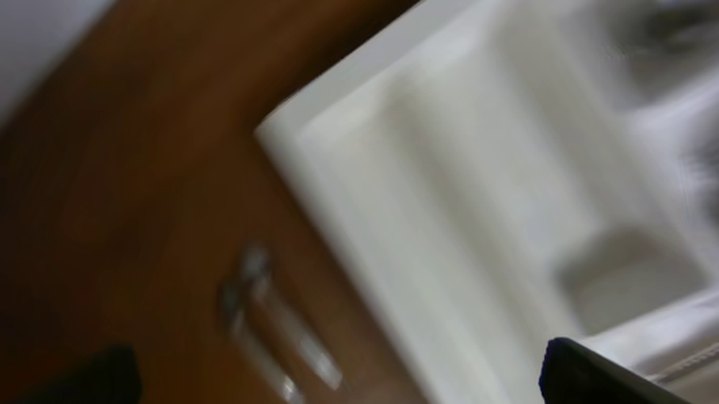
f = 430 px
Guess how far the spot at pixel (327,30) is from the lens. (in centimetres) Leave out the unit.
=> 31.3
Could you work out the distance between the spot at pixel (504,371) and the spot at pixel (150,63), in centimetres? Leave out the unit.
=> 37.5
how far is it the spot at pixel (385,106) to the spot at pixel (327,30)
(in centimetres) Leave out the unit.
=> 7.3
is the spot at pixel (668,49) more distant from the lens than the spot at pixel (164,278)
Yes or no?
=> No
